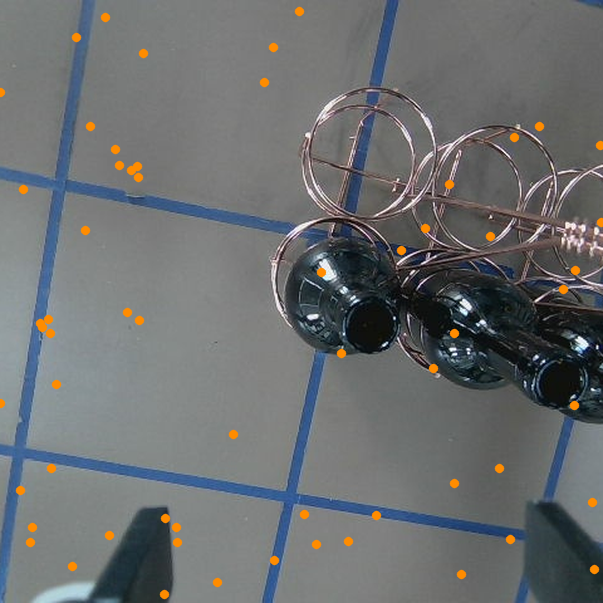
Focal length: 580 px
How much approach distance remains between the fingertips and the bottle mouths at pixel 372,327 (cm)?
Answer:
9.9 cm
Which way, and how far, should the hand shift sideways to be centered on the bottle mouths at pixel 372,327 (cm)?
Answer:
right: 1.9 cm
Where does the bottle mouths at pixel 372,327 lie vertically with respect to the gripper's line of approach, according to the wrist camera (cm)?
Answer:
up: 3.9 cm
